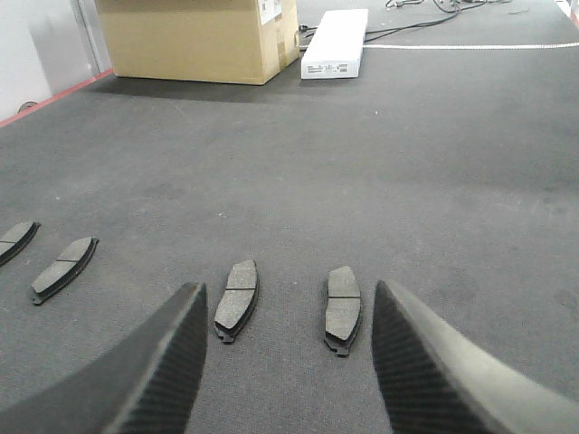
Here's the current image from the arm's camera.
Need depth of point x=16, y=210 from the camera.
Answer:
0.69 m.
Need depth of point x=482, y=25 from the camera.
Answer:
1.40 m.
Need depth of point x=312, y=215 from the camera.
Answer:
0.61 m.
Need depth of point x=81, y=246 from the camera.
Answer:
0.58 m.
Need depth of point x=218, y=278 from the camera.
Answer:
0.52 m.
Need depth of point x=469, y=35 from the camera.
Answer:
1.32 m.
